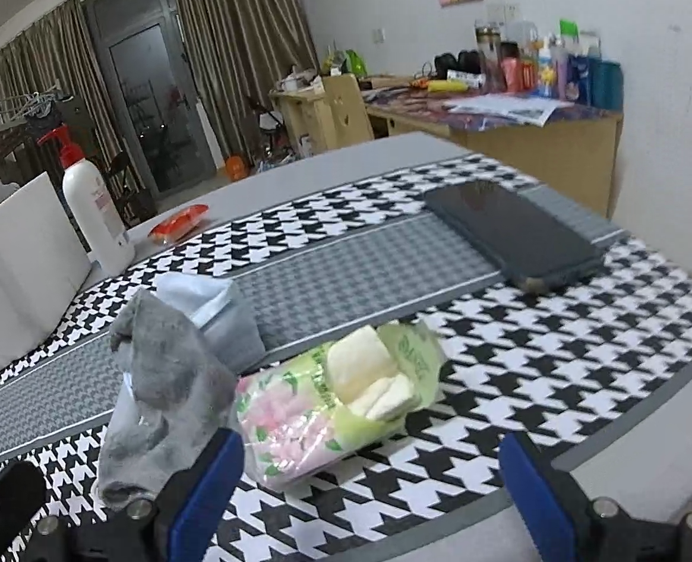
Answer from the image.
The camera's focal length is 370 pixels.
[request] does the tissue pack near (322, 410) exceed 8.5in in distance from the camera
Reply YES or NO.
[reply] NO.
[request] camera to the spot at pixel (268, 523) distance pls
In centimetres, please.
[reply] It's about 12.6cm away.
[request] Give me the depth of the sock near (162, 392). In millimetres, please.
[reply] The camera is 165mm from the sock near (162, 392).
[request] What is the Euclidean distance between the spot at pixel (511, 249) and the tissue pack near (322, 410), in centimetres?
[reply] My estimate is 16.6cm.
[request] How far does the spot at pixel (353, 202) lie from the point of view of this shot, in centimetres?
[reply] The camera is 36.8cm from the spot at pixel (353, 202).
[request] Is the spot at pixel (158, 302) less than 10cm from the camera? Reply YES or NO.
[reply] NO.
